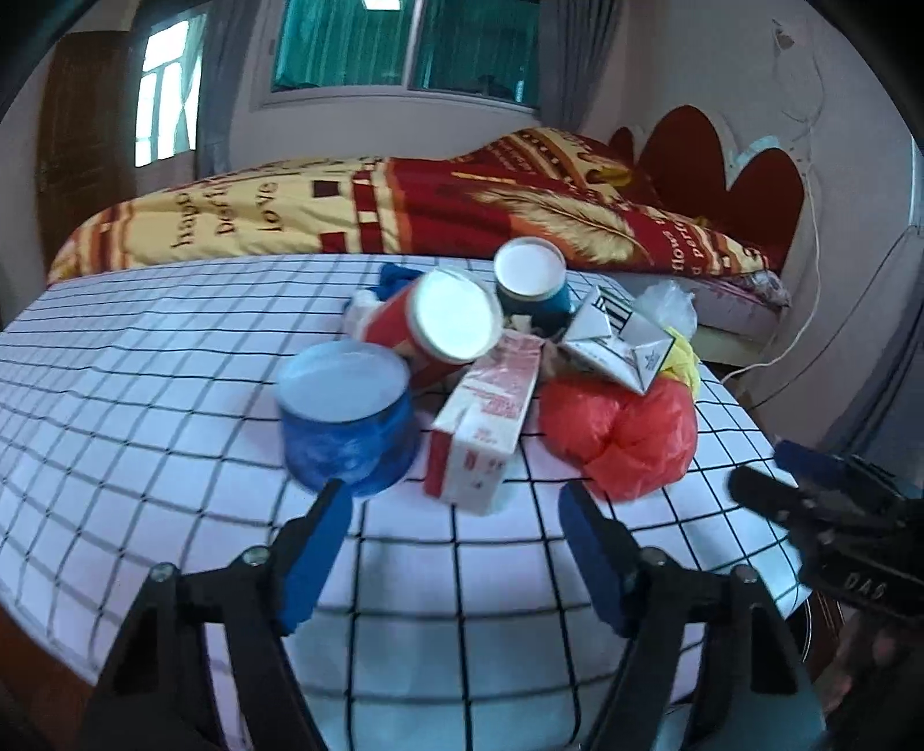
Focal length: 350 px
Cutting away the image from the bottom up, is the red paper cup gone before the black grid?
no
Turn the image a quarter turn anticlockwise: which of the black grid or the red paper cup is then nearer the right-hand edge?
the black grid
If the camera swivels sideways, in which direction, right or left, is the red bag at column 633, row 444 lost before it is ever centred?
left
